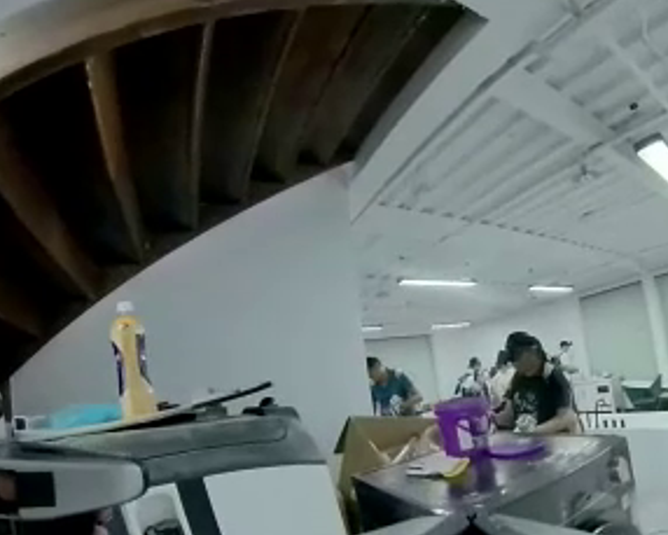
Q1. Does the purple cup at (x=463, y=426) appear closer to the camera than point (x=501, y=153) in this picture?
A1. Yes

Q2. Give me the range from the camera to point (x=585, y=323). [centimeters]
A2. Approx. 435 cm

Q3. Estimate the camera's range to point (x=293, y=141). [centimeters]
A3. Approx. 177 cm

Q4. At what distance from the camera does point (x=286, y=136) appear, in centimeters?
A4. Approx. 173 cm

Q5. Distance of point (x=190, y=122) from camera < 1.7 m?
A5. Yes

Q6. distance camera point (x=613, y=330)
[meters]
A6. Approx. 3.90 m

